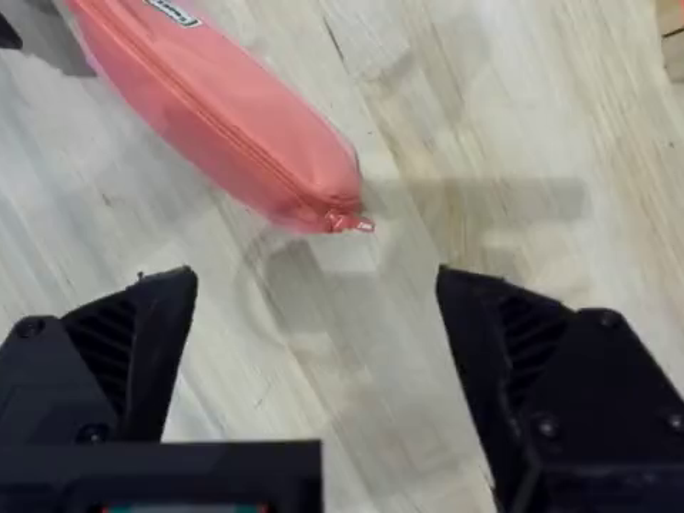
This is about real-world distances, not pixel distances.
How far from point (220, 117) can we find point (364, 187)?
0.414ft

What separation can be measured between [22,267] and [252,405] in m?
0.22

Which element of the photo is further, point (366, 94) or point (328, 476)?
point (328, 476)

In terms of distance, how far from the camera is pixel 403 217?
39.2cm

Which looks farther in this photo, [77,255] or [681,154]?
[77,255]

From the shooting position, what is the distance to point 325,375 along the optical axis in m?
0.42

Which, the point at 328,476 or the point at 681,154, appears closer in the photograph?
the point at 681,154

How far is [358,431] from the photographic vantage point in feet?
1.40

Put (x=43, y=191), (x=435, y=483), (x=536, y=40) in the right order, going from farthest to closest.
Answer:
(x=435, y=483) > (x=43, y=191) > (x=536, y=40)

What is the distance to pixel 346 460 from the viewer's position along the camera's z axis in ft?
1.42

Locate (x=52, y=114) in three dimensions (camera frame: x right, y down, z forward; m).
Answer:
(-0.222, -0.108, 0.386)

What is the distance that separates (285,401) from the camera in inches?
16.66

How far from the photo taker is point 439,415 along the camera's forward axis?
42.1 cm

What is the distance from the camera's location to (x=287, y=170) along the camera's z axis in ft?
1.02

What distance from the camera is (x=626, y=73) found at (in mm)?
370

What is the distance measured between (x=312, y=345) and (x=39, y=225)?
237 mm

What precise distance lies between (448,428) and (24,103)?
416 mm

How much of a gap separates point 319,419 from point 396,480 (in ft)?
0.27

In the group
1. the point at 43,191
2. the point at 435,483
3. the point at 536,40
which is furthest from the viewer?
the point at 435,483

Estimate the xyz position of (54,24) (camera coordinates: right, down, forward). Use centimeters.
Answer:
(-21.3, -17.2, 37.3)

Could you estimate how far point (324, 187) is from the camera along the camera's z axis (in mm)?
317

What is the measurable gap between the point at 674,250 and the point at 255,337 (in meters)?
0.32

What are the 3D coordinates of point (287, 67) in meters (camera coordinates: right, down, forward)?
(-0.040, -0.137, 0.375)
